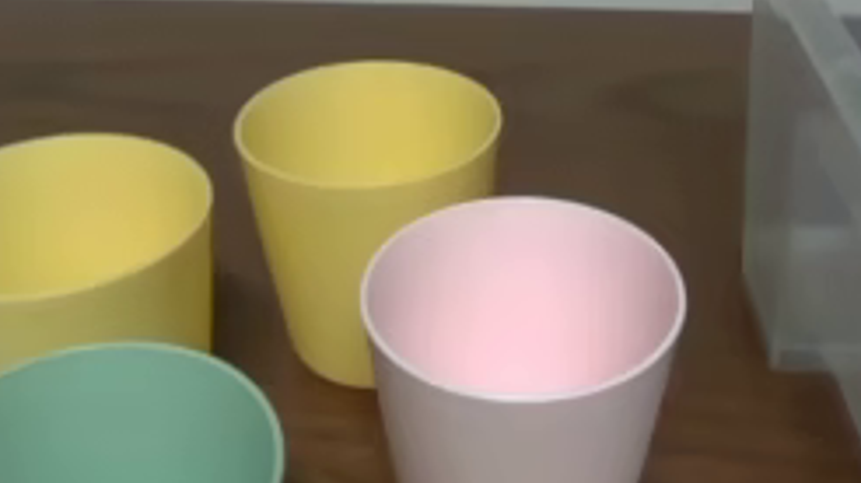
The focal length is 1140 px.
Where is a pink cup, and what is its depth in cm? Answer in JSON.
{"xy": [523, 285], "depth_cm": 30.4}
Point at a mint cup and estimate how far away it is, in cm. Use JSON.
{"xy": [110, 453], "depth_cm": 25.3}
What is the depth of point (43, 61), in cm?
53.3
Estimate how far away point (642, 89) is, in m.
0.530
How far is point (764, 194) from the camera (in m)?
0.377
